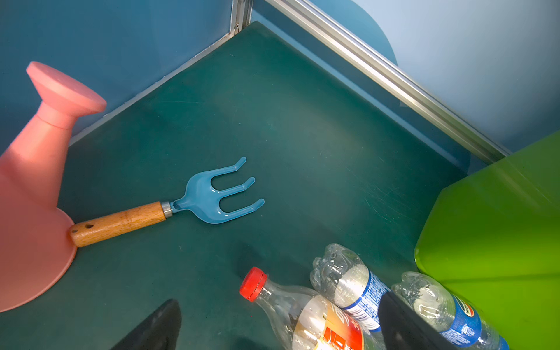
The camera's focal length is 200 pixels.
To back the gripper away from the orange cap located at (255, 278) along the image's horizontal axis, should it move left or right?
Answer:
right
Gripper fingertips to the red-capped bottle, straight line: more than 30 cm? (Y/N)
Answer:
N
